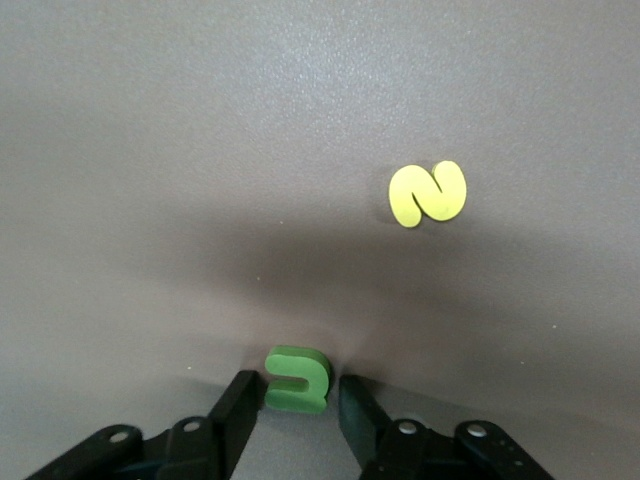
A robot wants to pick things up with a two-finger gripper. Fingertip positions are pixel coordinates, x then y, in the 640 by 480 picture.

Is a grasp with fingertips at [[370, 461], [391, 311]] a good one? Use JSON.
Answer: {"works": false, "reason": "misses"}

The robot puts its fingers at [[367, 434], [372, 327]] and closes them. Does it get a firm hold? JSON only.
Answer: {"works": false, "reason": "misses"}

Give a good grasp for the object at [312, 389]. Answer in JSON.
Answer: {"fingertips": [[304, 429], [307, 323]]}

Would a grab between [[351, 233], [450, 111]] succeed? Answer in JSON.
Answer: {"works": false, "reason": "slips"}

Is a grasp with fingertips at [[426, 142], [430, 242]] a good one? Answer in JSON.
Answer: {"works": true}

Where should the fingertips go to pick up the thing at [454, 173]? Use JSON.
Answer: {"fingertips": [[358, 198], [492, 190]]}

